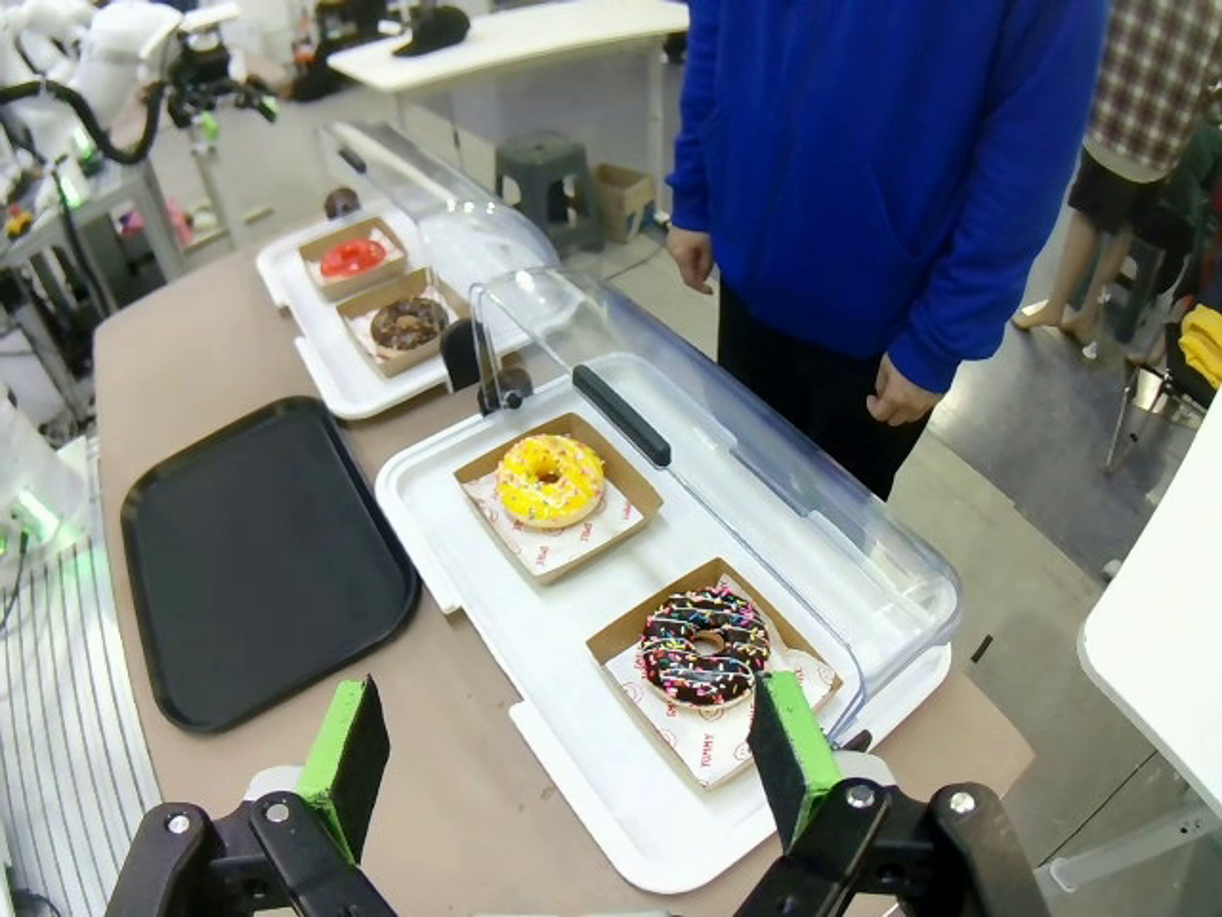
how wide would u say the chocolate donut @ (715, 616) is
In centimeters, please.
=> 9.1
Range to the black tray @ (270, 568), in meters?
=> 0.580
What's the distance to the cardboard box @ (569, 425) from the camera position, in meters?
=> 0.649
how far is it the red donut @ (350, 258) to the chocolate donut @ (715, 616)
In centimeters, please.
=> 68.2
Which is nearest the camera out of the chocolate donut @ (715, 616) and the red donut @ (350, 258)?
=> chocolate donut
